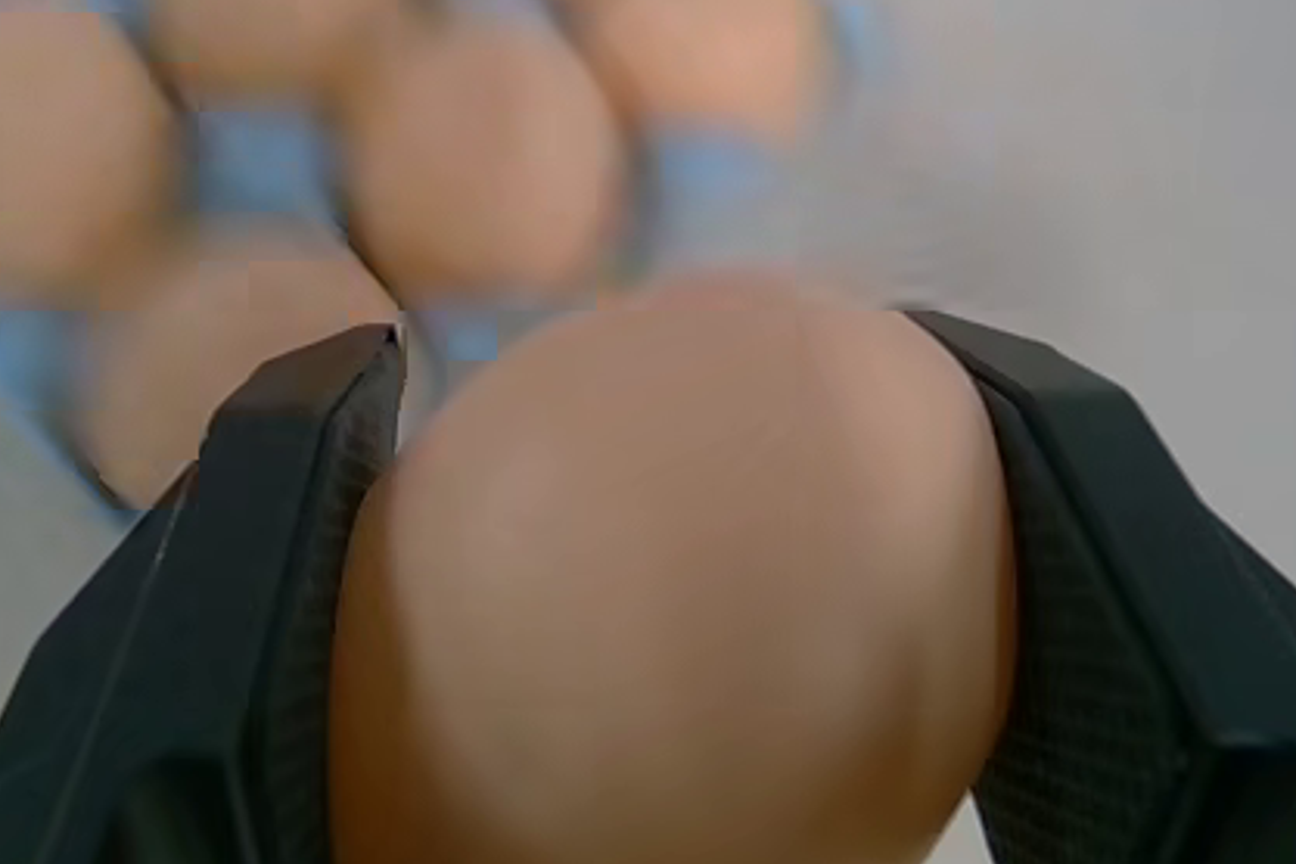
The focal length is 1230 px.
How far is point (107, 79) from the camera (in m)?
0.173
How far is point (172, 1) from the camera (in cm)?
19.6
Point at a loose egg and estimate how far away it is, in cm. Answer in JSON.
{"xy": [675, 663], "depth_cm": 6.7}
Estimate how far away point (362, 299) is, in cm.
15.8
